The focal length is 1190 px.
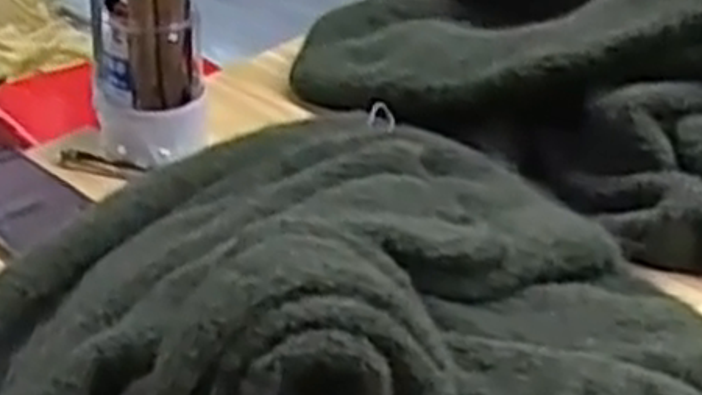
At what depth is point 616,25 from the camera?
82.4 centimetres

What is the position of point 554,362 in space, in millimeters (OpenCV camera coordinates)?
(105, 86, 633)

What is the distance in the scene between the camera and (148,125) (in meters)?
0.888

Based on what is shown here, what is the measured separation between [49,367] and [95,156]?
34.0cm

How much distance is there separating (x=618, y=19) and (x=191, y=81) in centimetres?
30.7

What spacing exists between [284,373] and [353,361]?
3.1cm

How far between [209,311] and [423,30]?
0.462 meters

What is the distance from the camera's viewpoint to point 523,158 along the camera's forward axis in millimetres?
890

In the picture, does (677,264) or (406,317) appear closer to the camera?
(406,317)

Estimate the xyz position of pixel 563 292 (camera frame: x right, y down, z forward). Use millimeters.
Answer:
(124, 56, 714)

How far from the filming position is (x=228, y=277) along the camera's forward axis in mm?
536

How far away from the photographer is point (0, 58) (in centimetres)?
240.4

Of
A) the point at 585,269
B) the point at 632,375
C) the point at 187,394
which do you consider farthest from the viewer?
the point at 585,269

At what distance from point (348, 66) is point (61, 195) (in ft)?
0.871

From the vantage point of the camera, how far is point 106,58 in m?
0.858

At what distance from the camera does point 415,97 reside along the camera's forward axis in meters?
0.887

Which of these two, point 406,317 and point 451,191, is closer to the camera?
point 406,317

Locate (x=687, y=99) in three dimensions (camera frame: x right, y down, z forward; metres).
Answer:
(0.221, -0.065, 0.814)

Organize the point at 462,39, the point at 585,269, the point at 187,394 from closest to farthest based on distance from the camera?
1. the point at 187,394
2. the point at 585,269
3. the point at 462,39

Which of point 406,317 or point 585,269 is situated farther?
point 585,269

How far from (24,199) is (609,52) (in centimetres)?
41.3

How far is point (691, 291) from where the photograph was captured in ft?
2.492

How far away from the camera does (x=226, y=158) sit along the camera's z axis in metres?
0.797
